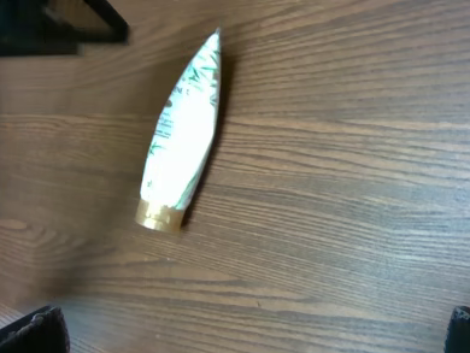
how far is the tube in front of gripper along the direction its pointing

12.1 inches

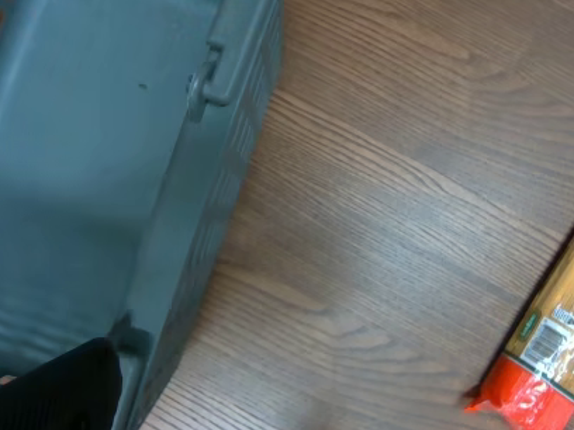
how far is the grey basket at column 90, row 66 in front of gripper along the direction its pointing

14.0 inches

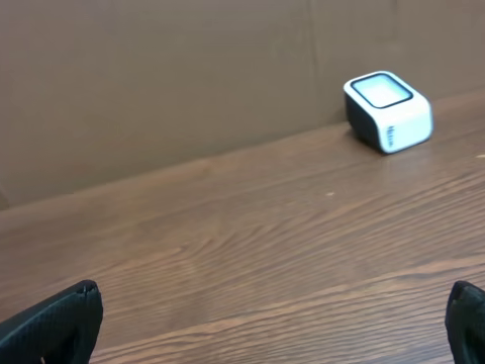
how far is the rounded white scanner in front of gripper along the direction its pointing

15.9 inches

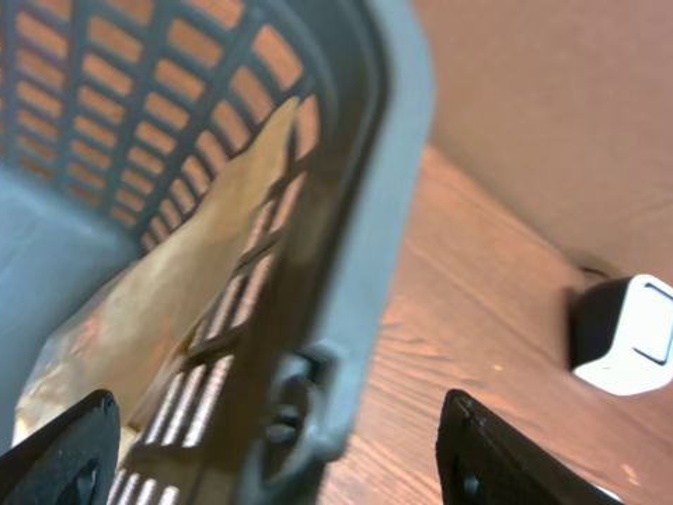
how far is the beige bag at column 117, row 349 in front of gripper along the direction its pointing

2.6 inches

